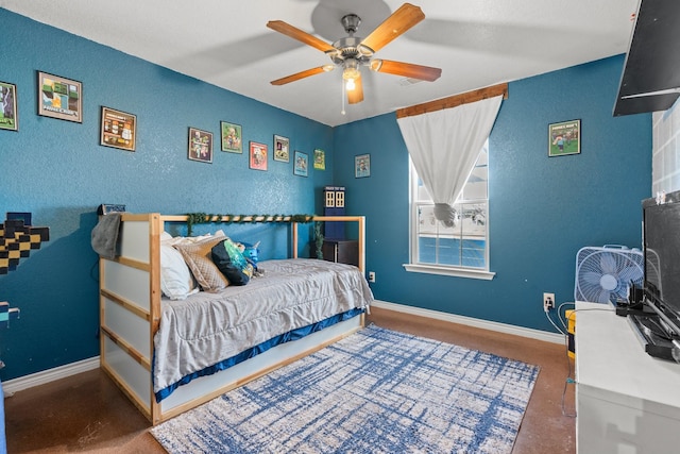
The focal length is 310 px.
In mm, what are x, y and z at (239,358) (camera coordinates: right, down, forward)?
(-637, 836, 1972)

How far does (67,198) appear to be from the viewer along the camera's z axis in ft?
7.11

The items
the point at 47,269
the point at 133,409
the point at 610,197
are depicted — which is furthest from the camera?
the point at 610,197

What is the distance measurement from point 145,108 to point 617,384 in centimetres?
320

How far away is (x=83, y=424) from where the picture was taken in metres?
1.65

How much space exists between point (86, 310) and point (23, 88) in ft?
5.04

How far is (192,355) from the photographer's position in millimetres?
1726

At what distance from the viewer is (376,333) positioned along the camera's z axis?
2967mm

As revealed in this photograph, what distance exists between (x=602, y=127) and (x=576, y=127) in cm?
18

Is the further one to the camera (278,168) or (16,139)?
(278,168)

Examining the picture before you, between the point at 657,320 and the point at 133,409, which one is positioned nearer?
the point at 657,320

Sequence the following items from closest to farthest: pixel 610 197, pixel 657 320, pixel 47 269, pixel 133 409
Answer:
pixel 657 320, pixel 133 409, pixel 47 269, pixel 610 197

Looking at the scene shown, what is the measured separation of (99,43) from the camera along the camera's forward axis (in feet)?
7.50

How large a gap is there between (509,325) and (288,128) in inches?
126

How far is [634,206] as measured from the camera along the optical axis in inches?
95.9

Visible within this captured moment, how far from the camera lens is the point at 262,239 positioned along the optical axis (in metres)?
3.48

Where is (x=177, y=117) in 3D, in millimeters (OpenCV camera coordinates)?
(-1430, -966, 2742)

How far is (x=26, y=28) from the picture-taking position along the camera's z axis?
200 cm

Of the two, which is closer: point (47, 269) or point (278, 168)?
point (47, 269)

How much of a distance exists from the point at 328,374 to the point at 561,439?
1336mm

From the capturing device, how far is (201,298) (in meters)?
1.86

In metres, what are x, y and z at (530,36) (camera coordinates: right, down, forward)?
(1.35, -1.35, 2.20)

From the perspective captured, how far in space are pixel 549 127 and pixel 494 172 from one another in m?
0.58
